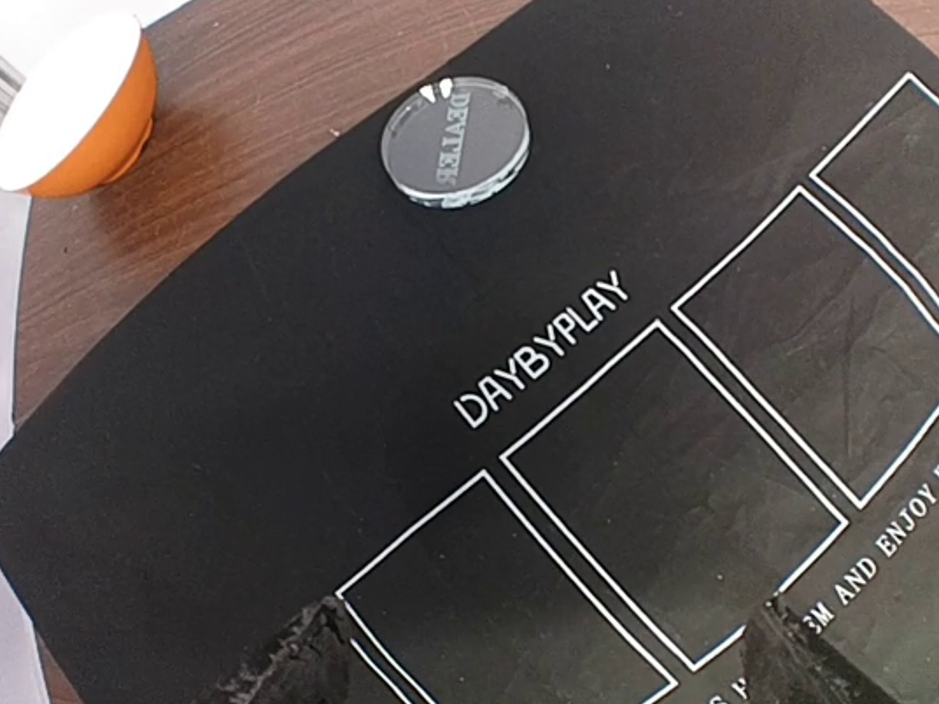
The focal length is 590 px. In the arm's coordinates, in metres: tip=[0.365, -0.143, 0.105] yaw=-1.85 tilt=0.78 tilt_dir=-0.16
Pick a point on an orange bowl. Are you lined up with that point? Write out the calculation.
Orange bowl: at (77, 123)
Going straight down, the gripper lands at: (583, 592)
Error right in the picture ≈ -0.235 m
Error up in the picture ≈ 0.191 m
Picture right, in the arm's axes = (cos(yaw), sin(yaw)) = (cos(-1.85), sin(-1.85)) = (-0.276, -0.961)
Picture up, in the arm's axes = (-sin(yaw), cos(yaw)) = (0.961, -0.276)
Move = error right × picture right + error up × picture up = -0.235 × (-0.276, -0.961) + 0.191 × (0.961, -0.276) = (0.248, 0.173) m
New position = tip + move = (0.365, -0.143) + (0.248, 0.173) = (0.613, 0.030) m
Distance to move = √(0.248² + 0.173²) = 0.302 m
Lined up (within 0.02 m)? 0.302 ≥ 0.02, so no
